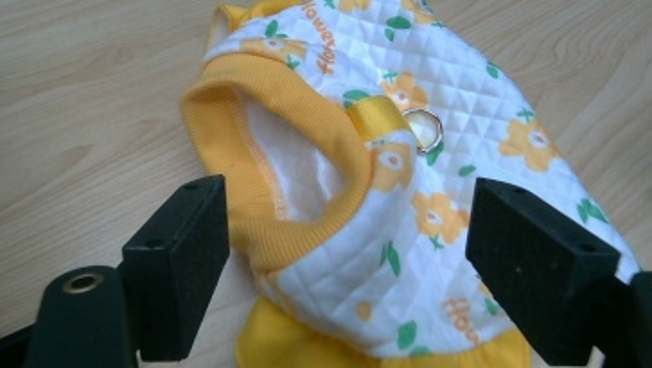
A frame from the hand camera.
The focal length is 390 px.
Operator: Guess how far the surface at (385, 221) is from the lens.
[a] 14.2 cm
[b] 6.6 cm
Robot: a
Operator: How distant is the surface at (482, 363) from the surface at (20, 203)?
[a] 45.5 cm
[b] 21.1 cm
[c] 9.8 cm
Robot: b
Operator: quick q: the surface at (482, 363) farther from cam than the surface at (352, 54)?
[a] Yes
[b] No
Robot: b
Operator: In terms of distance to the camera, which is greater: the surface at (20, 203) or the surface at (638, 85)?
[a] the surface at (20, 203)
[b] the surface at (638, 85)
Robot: b
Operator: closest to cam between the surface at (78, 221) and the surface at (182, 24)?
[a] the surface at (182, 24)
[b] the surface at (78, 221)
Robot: b
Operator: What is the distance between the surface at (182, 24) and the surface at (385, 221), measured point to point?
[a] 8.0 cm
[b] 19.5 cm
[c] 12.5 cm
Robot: b
